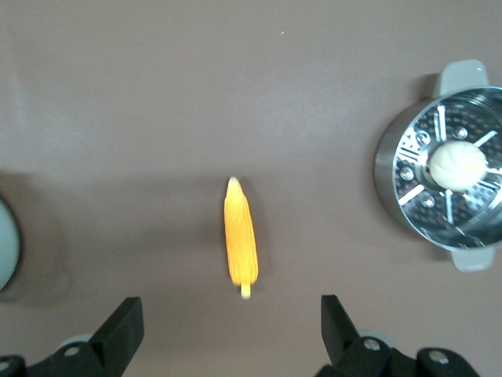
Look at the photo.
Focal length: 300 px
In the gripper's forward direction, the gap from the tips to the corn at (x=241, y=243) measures 322 mm.
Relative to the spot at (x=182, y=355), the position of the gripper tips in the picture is higher.
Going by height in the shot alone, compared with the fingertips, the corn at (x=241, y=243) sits higher.
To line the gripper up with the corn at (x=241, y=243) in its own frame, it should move 5 mm left and 65 mm down.
